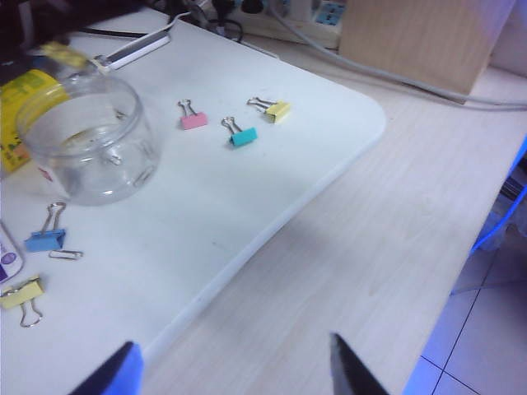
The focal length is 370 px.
How far ahead, along the approach direction, is the pink binder clip at (193, 120) from the gripper fingers? Measure in cm. Answer in a sentence. Answer: Ignoring sideways offset, the pink binder clip at (193, 120) is ahead of the fingertips along the approach axis by 31.8 centimeters.
Figure out whether the pink binder clip at (193, 120) lies left or right of the hand. Answer in a sentence. Answer: In this image, the pink binder clip at (193, 120) sits on the gripper's left.
I want to know the distance between the gripper fingertips and the teal binder clip at (242, 137). Measure in cm. Answer in a sentence. Answer: From the fingertips, the distance to the teal binder clip at (242, 137) comes to 29.4 centimeters.
